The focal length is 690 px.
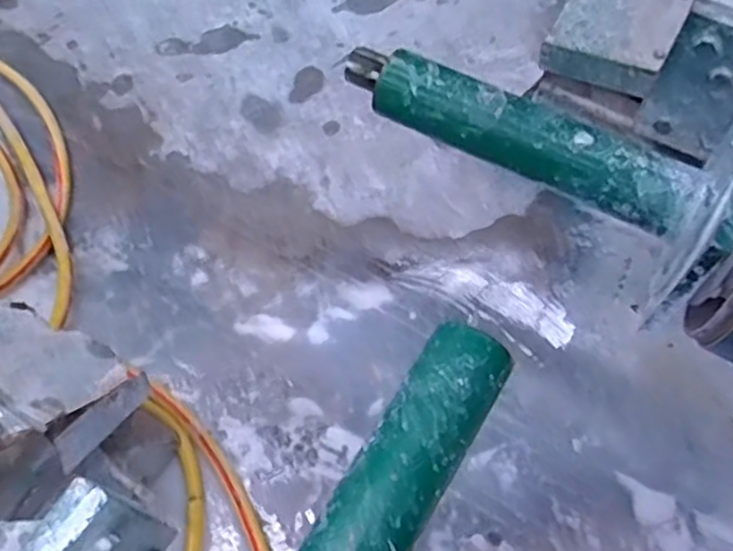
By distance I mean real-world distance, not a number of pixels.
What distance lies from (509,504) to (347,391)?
35.4 centimetres

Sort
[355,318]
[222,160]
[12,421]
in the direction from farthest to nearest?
[222,160]
[355,318]
[12,421]

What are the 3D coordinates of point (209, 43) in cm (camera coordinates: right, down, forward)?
(-37.8, -55.9, 166.9)

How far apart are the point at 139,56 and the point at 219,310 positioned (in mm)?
689

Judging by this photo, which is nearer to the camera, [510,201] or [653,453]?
[653,453]

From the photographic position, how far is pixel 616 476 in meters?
1.244

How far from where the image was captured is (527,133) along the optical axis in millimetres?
803

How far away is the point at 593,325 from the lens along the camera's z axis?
4.554 feet

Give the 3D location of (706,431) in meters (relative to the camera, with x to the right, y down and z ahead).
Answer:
(0.624, 0.286, 1.270)

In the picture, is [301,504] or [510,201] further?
[510,201]

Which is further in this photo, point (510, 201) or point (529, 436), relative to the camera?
point (510, 201)

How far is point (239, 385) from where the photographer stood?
4.311 ft

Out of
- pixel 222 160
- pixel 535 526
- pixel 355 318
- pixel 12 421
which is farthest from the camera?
pixel 222 160

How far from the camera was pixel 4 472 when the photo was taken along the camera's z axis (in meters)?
0.851

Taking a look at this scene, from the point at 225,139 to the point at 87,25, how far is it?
47.5 centimetres

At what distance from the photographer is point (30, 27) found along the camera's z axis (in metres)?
1.663

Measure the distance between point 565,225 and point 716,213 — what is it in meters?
0.795

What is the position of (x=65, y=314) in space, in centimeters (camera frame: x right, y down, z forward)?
(-58.7, 7.6, 135.1)

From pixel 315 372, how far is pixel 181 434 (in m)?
0.268

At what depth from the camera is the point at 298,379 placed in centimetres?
132.2

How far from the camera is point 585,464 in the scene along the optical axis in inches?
49.56

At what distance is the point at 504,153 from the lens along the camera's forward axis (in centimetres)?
80.8

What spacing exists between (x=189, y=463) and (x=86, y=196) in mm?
635
